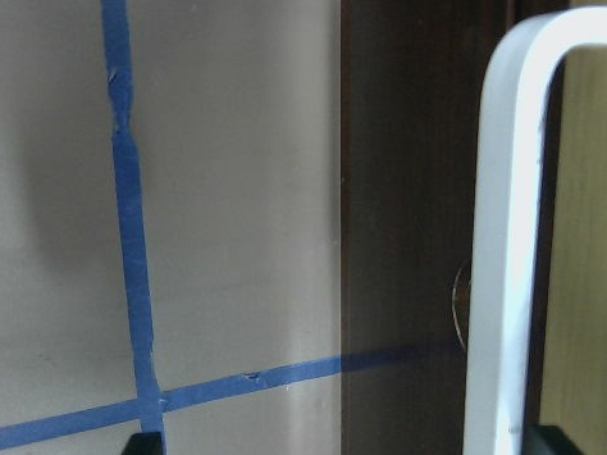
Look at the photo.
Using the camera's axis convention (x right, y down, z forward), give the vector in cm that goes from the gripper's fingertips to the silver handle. (4.1, -4.6, -1.3)
